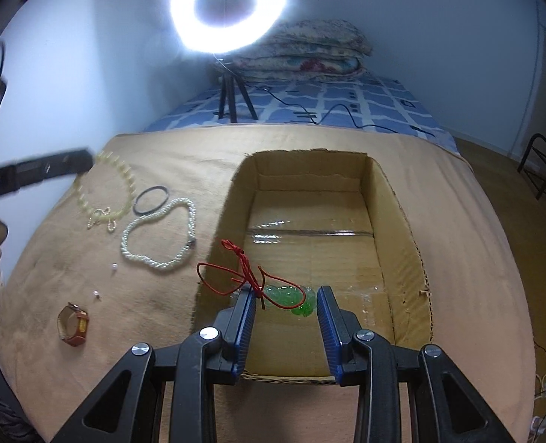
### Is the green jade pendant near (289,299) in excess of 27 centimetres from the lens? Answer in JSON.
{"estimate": false}

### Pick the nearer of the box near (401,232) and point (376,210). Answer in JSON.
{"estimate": "box near (401,232)"}

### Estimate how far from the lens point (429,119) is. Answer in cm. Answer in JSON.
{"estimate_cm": 61}

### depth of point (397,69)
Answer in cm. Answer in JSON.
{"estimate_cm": 109}

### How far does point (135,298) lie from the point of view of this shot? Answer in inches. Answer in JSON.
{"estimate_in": 9}

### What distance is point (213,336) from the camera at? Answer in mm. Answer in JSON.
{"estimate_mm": 74}

